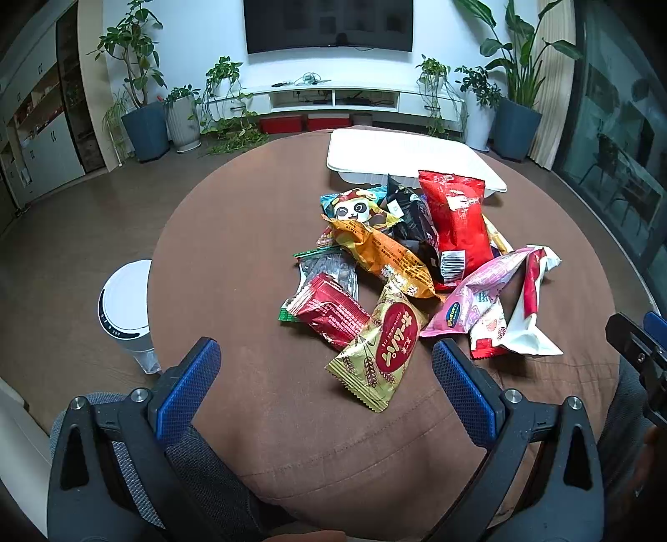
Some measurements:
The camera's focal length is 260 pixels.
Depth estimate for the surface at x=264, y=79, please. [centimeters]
The depth is 183.4 centimeters.
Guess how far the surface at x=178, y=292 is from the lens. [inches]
Depth: 10.2 inches.
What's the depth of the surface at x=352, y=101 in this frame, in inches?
Its depth is about 82.0 inches.
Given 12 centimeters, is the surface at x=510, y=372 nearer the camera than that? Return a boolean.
False
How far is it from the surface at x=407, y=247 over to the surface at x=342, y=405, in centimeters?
Somewhere around 15.9 centimeters.
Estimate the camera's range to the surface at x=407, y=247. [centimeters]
Looks like 24.7 centimeters.
